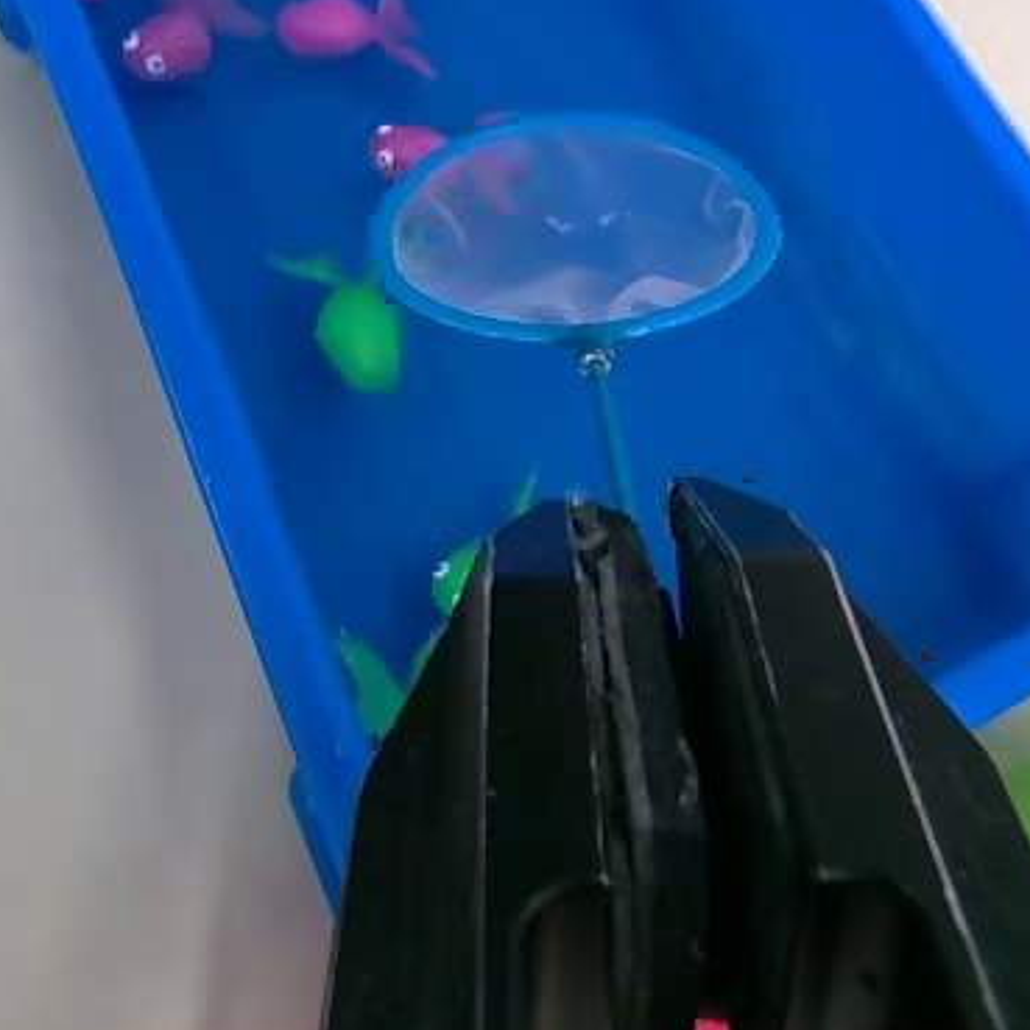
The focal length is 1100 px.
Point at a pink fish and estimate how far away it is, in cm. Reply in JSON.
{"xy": [319, 26], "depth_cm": 26.5}
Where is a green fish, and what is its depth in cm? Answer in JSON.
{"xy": [355, 325], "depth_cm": 23.3}
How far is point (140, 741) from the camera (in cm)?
21.2
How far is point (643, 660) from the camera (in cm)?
6.7
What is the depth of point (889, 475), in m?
0.27
